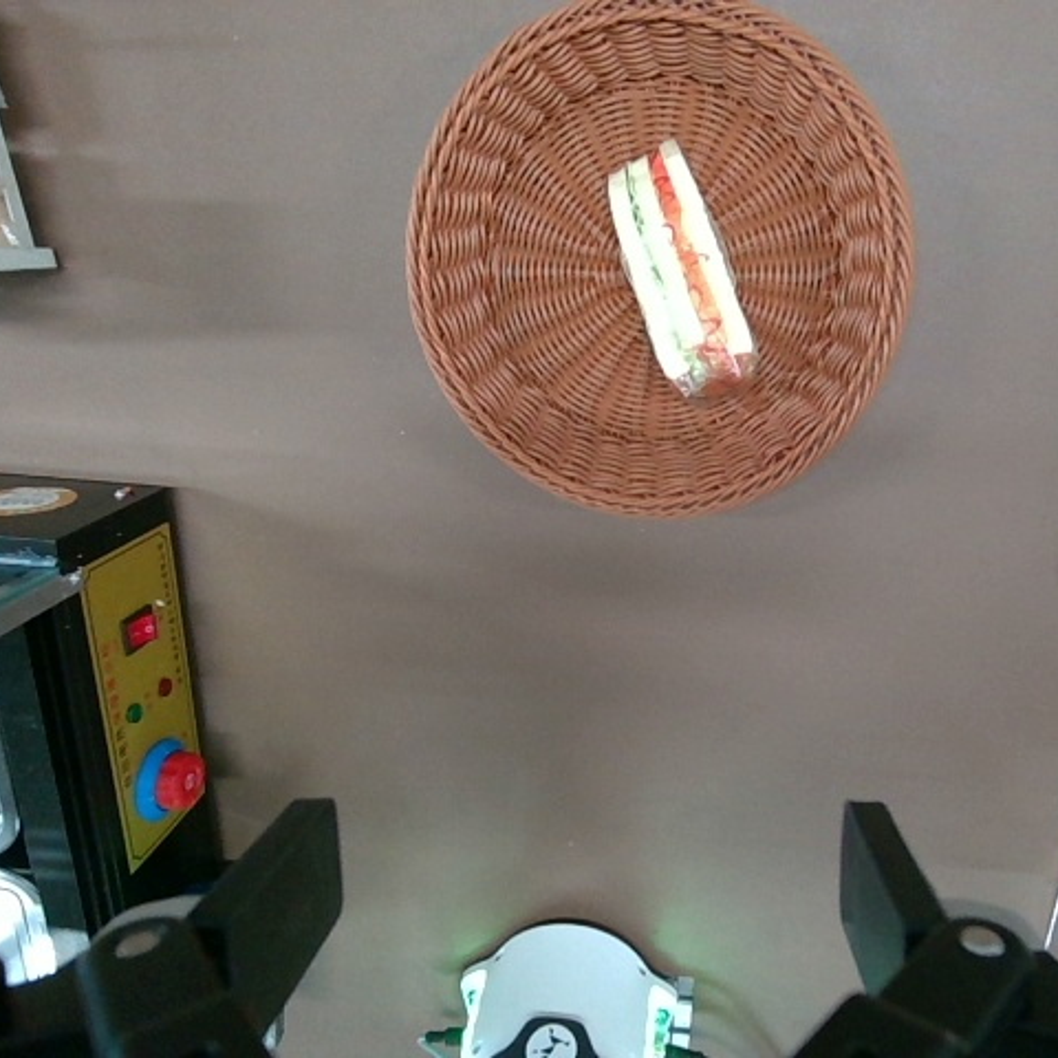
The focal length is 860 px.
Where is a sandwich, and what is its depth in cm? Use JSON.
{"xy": [682, 270], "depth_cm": 45.5}
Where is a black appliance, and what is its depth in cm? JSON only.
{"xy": [135, 704], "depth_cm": 56.8}
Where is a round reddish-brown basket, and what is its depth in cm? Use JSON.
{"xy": [501, 329], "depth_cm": 55.2}
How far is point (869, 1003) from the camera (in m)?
0.087
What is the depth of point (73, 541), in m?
0.504
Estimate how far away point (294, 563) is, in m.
0.619
